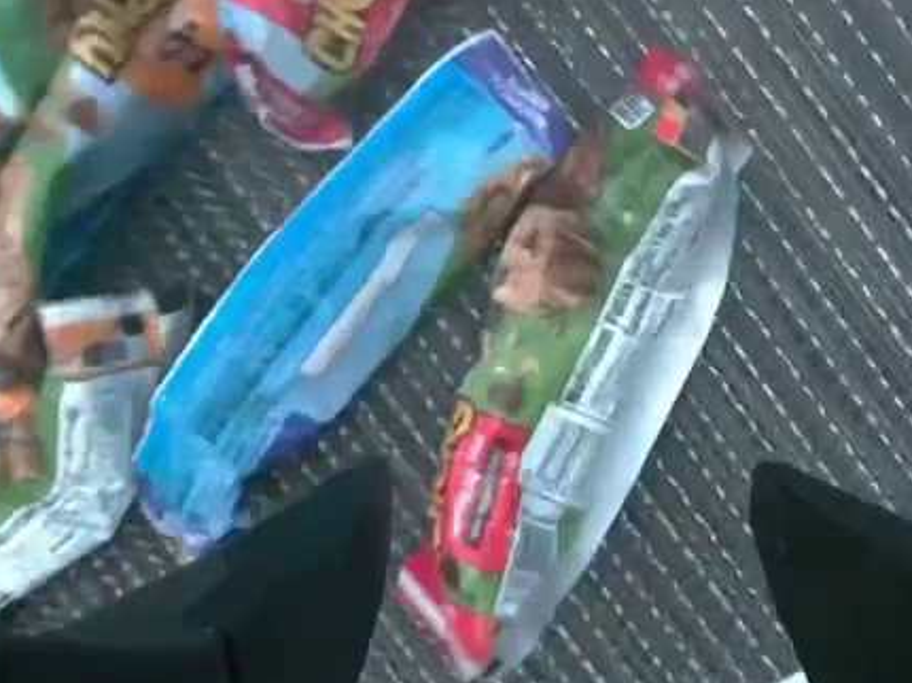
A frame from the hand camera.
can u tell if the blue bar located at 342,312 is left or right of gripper Left.
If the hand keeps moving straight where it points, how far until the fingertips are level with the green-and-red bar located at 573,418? 1.2 inches.
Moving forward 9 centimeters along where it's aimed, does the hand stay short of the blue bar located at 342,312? No.
